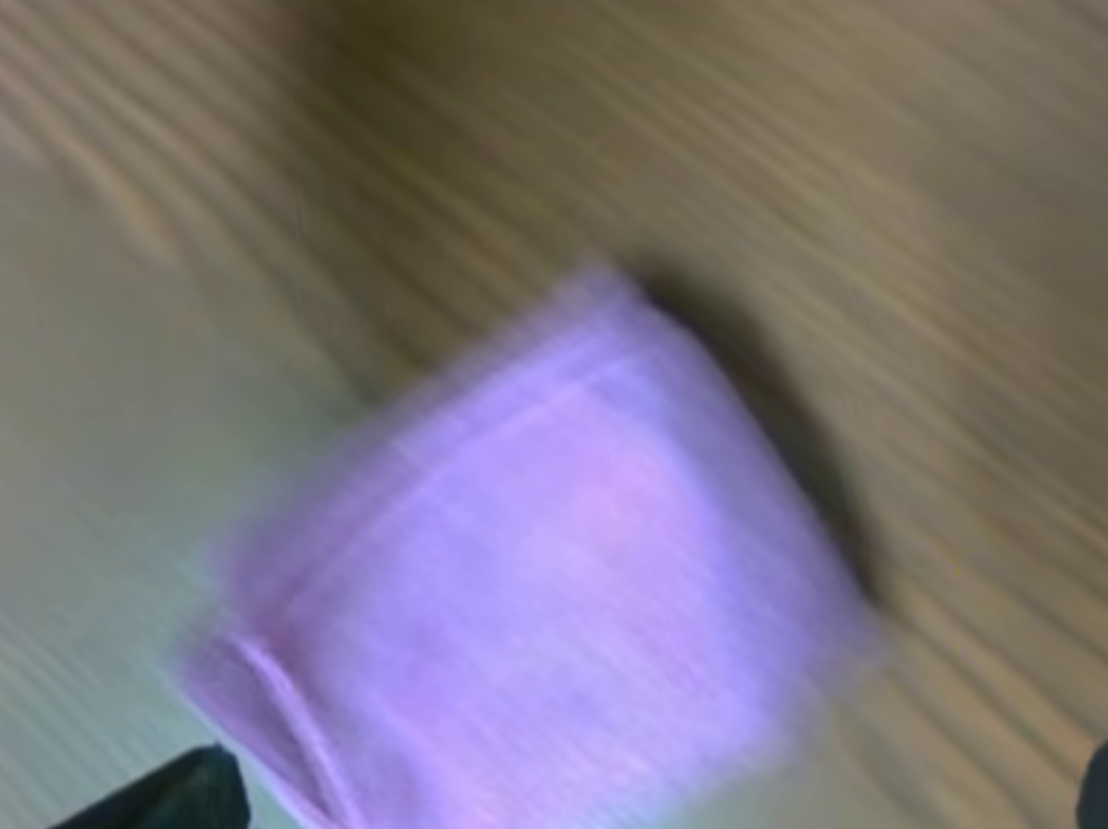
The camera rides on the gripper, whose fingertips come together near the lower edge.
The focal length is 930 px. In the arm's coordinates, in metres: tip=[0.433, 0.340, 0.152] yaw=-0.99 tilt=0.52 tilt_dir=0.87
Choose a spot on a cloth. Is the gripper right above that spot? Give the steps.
Cloth: at (545, 608)
Where the gripper would land: (735, 666)
Error right in the picture: about -0.044 m
Error up in the picture: about 0.012 m
Picture right, in the arm's axes = (cos(yaw), sin(yaw)) = (cos(-0.99), sin(-0.99)) = (0.549, -0.836)
Picture up, in the arm's axes = (-sin(yaw), cos(yaw)) = (0.836, 0.549)
Move = error right * picture right + error up * picture up = -0.044 * (0.549, -0.836) + 0.012 * (0.836, 0.549) = (-0.014, 0.043) m
New position = tip + move = (0.433, 0.340) + (-0.014, 0.043) = (0.419, 0.383) m
Distance to move = sqrt((-0.014)^2 + 0.043^2) = 0.045 m
Lined up (within 0.02 m)? 0.045 >= 0.02, so no
